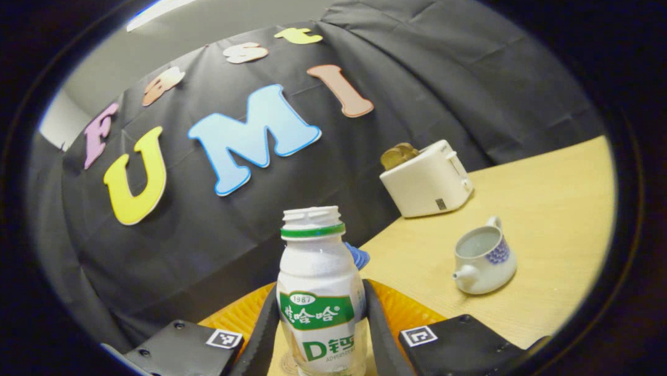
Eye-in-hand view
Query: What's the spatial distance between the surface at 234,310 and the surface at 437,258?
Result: 33.5 centimetres
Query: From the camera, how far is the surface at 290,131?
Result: 57.3 centimetres
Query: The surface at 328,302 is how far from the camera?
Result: 9.0 centimetres
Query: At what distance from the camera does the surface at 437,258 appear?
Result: 30.0 centimetres
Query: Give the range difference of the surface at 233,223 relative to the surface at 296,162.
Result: -7.7 centimetres
